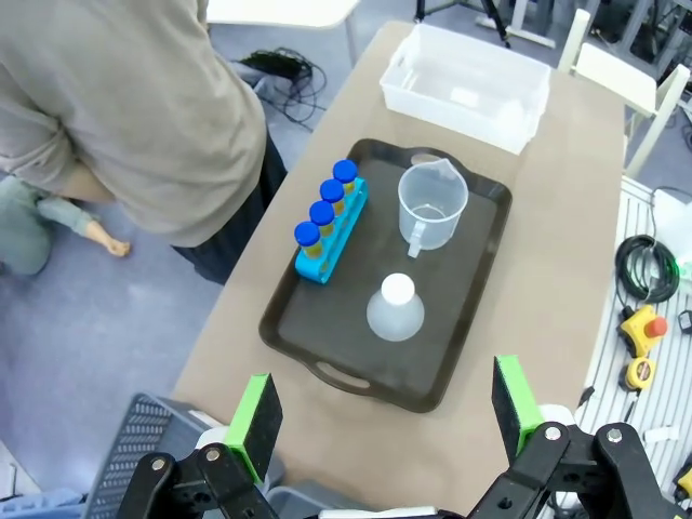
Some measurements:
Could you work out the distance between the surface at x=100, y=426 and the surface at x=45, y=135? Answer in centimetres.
The distance is about 157 centimetres.

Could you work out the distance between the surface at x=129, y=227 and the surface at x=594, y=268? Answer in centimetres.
The distance is about 195 centimetres.

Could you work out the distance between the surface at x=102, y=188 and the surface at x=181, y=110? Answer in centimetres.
The distance is about 22 centimetres.

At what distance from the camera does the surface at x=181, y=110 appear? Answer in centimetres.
Its depth is about 52 centimetres.

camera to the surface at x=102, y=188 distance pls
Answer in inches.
That's 23 inches.

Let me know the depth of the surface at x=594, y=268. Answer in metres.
Roughly 0.58 metres from the viewpoint.

